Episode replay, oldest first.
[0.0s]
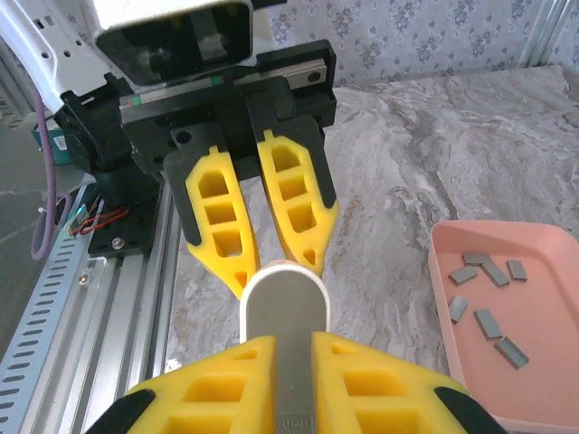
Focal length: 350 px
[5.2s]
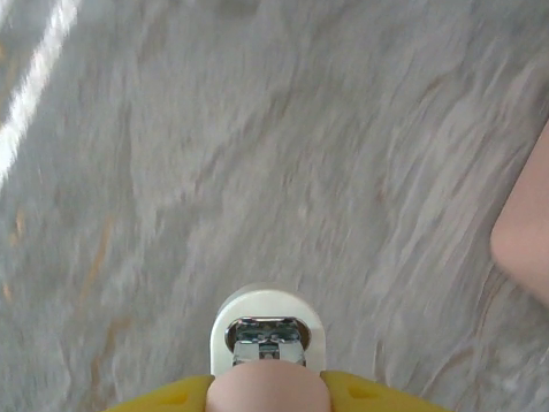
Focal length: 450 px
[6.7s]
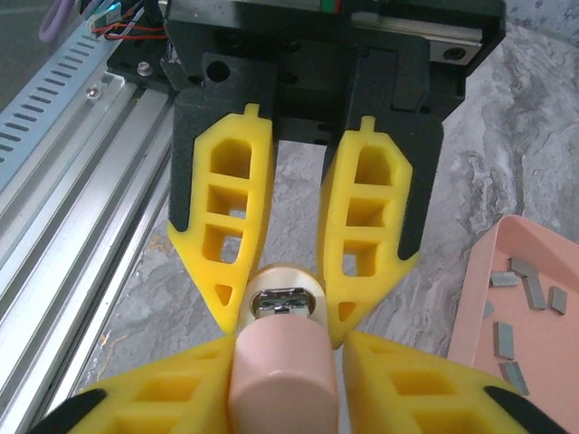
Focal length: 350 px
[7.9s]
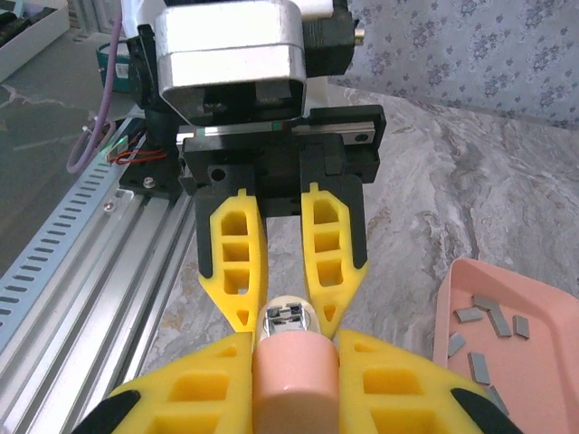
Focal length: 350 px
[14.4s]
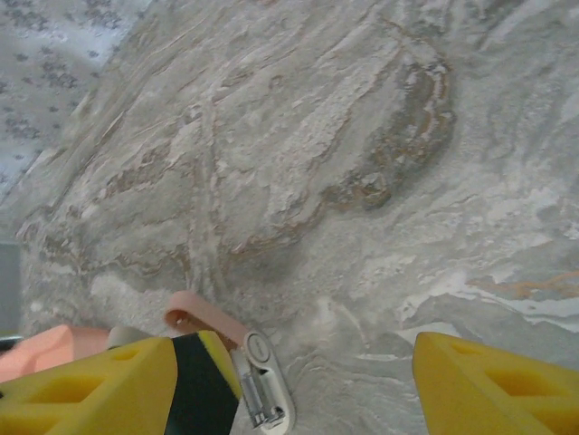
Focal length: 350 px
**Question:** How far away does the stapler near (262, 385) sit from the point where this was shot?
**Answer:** 23.4 centimeters

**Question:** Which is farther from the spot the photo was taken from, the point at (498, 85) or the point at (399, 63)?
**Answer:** The point at (399, 63)

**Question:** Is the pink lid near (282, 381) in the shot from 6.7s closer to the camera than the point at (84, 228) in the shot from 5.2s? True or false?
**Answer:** True

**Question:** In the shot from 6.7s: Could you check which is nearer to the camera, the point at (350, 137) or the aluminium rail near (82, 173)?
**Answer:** The point at (350, 137)

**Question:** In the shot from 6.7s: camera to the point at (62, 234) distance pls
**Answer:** 25.0 centimeters

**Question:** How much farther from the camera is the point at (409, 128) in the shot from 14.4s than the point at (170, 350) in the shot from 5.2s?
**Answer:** 5.2 centimeters

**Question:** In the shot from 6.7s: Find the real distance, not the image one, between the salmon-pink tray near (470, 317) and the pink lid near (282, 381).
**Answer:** 23.4 centimeters

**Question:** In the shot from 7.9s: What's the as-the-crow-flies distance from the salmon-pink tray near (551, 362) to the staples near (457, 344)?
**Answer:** 9.5 centimeters

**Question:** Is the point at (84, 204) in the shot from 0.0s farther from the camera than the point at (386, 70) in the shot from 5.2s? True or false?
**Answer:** True

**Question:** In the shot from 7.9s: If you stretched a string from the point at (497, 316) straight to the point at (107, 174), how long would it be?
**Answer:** 45.9 centimeters

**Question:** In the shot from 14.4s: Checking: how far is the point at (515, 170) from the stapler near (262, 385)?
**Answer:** 20.1 centimeters

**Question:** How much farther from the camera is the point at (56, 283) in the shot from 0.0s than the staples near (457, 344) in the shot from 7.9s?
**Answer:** 4.9 centimeters

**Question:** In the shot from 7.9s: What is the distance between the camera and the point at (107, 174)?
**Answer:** 42.0 centimeters

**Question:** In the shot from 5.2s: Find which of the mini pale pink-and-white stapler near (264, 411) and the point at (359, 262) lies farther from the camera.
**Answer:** The point at (359, 262)

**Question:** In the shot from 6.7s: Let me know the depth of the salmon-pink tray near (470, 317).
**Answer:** 25.4 centimeters

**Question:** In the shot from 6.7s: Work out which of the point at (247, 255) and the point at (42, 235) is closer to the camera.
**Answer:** The point at (247, 255)

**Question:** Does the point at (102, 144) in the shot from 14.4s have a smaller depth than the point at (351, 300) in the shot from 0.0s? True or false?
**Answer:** False

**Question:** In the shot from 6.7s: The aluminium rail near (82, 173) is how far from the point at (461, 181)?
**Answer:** 34.5 centimeters

